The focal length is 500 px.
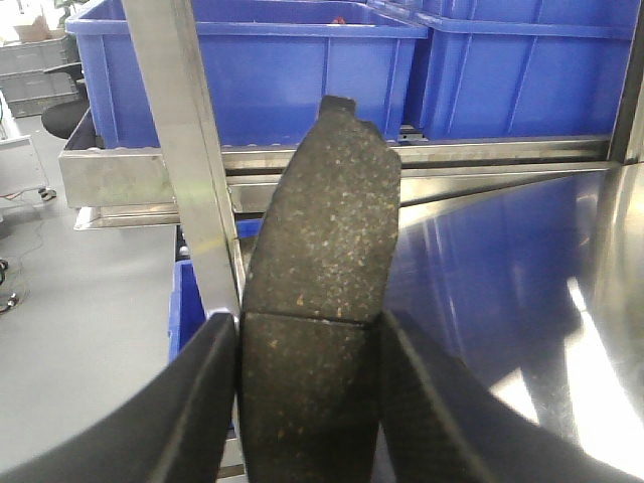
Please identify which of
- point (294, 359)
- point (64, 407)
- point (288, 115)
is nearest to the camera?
point (294, 359)

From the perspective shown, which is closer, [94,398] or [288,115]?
[288,115]

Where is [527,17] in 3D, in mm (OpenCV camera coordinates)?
(295, -274, 676)

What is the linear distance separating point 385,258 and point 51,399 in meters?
1.563

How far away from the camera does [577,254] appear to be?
53.0cm

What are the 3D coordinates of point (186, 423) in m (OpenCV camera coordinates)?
(-0.019, 0.031, 0.076)

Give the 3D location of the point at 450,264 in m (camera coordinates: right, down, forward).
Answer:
(0.151, 0.048, 0.535)

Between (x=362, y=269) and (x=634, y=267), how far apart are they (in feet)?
1.625

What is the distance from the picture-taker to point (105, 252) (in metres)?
2.059

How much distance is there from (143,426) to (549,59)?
0.778m

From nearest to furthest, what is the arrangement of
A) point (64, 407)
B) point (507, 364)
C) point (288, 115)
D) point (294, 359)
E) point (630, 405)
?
point (294, 359) < point (630, 405) < point (507, 364) < point (288, 115) < point (64, 407)

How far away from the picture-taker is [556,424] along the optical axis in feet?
1.154

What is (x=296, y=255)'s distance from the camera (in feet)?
0.386

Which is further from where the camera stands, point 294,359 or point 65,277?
point 65,277

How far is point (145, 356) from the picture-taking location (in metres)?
1.526

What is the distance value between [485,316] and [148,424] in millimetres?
428

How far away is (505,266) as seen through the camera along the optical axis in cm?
52.1

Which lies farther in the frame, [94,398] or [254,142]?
[94,398]

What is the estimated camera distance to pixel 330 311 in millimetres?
116

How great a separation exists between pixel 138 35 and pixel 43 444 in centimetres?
121.4

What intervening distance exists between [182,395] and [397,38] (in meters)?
0.677

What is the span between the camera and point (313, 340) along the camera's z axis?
0.114 metres

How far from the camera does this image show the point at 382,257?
12.5 centimetres
